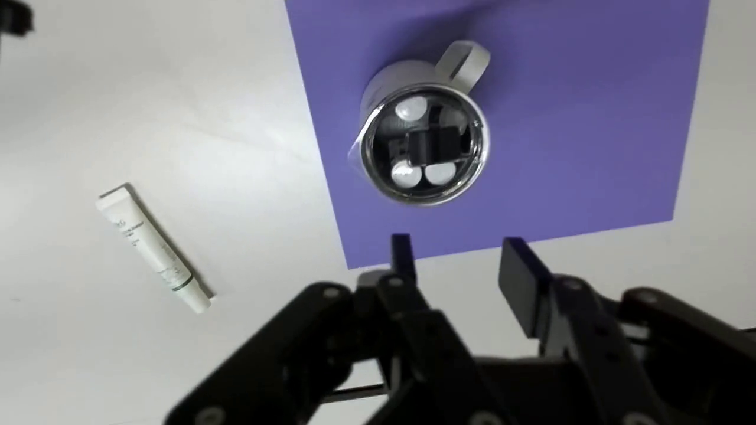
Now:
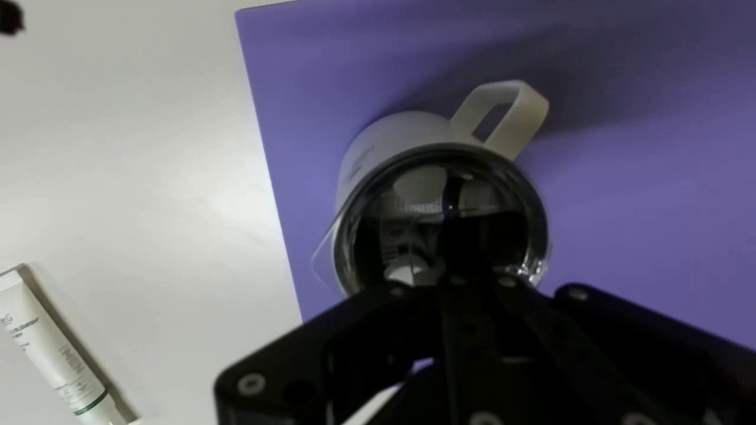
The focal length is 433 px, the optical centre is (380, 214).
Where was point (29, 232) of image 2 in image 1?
[131, 158]
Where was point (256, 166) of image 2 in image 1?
[299, 102]
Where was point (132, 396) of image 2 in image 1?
[210, 279]
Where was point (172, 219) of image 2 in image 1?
[238, 144]
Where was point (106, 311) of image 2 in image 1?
[190, 216]
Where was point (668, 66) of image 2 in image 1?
[588, 19]
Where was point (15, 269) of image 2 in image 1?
[123, 186]
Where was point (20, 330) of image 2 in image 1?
[131, 231]
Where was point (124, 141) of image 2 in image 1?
[202, 87]
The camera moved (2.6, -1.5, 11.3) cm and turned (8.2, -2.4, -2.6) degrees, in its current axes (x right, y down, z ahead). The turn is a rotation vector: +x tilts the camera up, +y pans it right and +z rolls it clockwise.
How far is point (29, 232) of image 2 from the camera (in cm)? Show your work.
In image 1: (131, 158)
Lens distortion: small
With the camera's turn undone = (131, 158) rotated by (-8.2, 2.4, 2.6) degrees = (158, 210)
Shift in x = 158 − 29 = 129 px
Pixels from centre = 158 − 380 = -222 px
Depth = (focal length × move right − pixels from centre × move ahead) / shift = (433 × 2.6 − (-222) × 11.3) / 129 = (1125.8 − (-2508.6)) / 129 = 3634.4 / 129 = 28.2 cm
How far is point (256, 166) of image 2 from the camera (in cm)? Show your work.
In image 1: (299, 102)
Lens distortion: small
With the camera's turn undone = (299, 102) rotated by (-8.2, 2.4, 2.6) degrees = (323, 164)
Shift in x = 323 − 256 = 67 px
Pixels from centre = 323 − 380 = -57 px
Depth = (focal length × move right − pixels from centre × move ahead) / shift = (433 × 2.6 − (-57) × 11.3) / 67 = (1125.8 − (-644.1)) / 67 = 1769.9 / 67 = 26.4 cm
